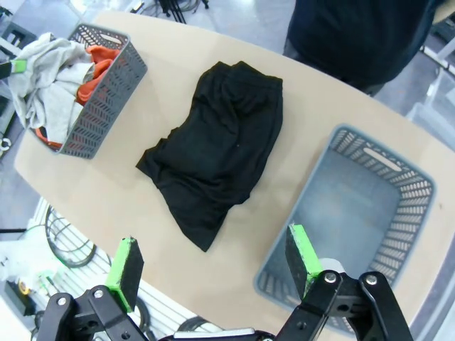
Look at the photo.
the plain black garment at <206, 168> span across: 0.19 m.
